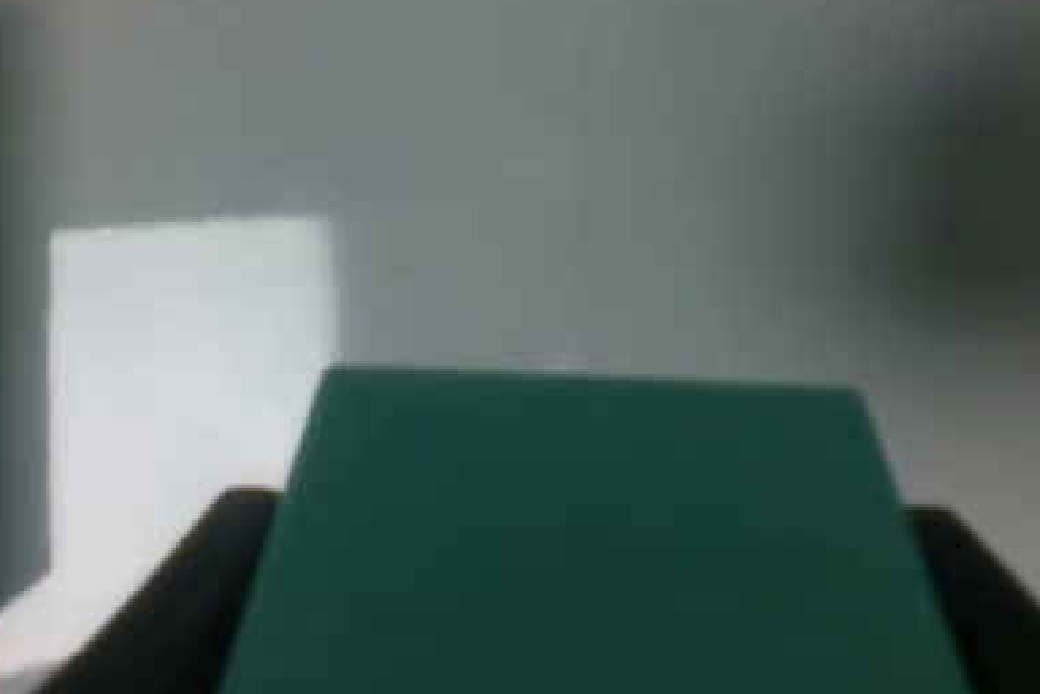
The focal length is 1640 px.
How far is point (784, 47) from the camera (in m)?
0.20
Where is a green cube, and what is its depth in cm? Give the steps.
Pixel: (570, 614)
Edges: (250, 609), (935, 609)
Apparent size = 935 - 250 = 685 px
Actual size ≈ 4.0 cm
Distance = focal length · actual size / apparent size = 1640 · 4.0 / 685 = 9.6 cm
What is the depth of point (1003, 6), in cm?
19.6
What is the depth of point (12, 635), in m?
0.22
